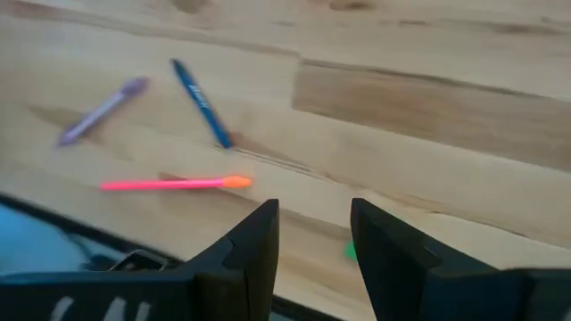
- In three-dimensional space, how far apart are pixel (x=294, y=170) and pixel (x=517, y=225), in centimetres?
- That's roughly 16.9cm.
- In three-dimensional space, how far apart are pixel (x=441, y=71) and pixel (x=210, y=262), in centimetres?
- That's roughly 19.9cm.
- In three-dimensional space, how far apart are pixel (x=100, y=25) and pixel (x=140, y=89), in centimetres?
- That's roughly 6.8cm.
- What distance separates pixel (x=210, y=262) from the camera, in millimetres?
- That's 61mm.
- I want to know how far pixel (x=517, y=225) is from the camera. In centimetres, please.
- It's 20.7cm away.
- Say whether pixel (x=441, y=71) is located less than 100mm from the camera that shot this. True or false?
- false
